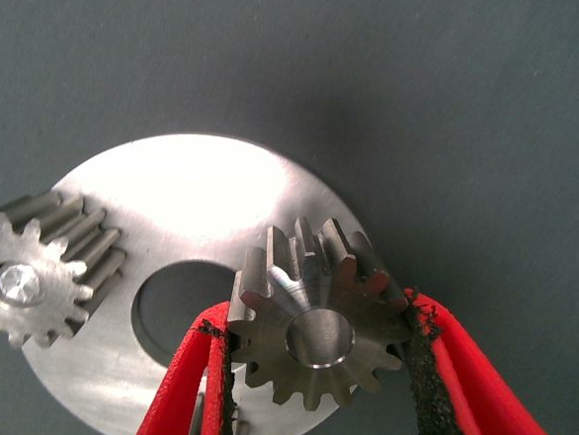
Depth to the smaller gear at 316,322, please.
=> 3.5 inches
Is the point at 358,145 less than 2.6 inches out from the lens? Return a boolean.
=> false
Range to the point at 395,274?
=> 5.8 inches
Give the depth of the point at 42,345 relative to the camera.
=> 4.3 inches
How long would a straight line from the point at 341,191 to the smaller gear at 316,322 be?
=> 2.3 inches
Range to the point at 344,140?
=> 5.1 inches
